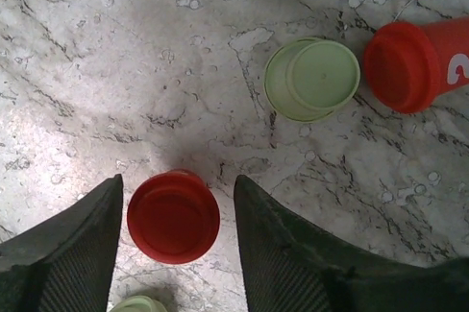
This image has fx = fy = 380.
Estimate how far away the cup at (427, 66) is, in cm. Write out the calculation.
Physical size: about 3.0 cm
Edge pixels: (424, 24), (431, 104)
Size in the image = sqrt((431 - 424)^2 + (104 - 24)^2) = 80 px
Depth = focal length * physical size / size in the image = 380 * 3.0 / 80 = 14.2 cm
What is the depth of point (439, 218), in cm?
17.5
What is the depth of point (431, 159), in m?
0.171
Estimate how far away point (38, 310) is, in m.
0.062
